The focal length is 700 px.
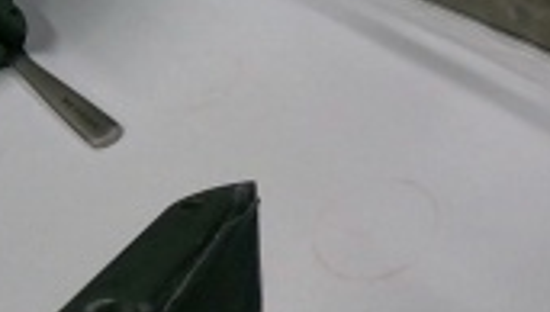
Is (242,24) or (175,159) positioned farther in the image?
(242,24)

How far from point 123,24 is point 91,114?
7.0cm

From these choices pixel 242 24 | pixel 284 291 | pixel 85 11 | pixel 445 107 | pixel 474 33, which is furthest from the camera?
pixel 85 11

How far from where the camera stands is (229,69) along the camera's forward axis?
0.983 feet

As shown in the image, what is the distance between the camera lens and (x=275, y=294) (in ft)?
0.68

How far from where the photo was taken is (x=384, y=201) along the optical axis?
21.8 centimetres

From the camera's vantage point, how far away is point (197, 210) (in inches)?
3.56

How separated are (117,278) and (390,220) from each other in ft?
0.47

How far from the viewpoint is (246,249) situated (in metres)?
0.09

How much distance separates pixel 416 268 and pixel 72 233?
0.12 metres

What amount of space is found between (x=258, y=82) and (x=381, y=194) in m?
0.09

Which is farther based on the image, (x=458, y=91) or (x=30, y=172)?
(x=30, y=172)

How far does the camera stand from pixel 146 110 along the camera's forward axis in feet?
0.97

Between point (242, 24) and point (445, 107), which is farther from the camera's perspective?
point (242, 24)

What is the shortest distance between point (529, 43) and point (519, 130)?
0.151ft

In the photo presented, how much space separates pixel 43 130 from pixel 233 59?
0.265ft

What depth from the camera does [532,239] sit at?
0.616ft

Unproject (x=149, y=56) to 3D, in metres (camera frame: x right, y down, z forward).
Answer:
(-0.053, -0.044, 0.328)

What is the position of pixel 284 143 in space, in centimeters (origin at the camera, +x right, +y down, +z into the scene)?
(0.4, -0.4, 25.4)

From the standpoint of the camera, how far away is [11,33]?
1.157 feet

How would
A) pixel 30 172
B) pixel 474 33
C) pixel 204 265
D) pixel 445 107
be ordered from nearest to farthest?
1. pixel 204 265
2. pixel 445 107
3. pixel 474 33
4. pixel 30 172

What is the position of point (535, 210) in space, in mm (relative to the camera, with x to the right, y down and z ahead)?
(76, 16, 194)

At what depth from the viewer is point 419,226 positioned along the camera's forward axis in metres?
0.20
